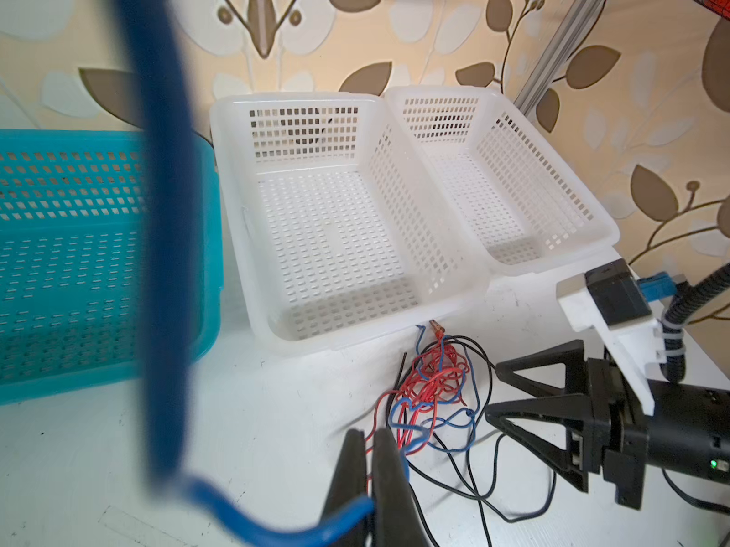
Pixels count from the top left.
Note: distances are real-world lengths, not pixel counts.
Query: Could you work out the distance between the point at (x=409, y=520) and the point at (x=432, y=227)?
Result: 37.2 cm
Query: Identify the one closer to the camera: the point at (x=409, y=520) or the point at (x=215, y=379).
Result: The point at (x=409, y=520)
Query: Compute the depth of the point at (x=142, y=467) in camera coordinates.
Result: 28.8 cm
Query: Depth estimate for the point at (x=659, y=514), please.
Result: 35.8 cm
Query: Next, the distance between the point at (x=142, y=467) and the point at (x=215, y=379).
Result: 8.9 cm
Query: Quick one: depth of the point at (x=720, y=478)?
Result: 18.7 cm
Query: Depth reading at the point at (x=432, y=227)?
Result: 40.8 cm
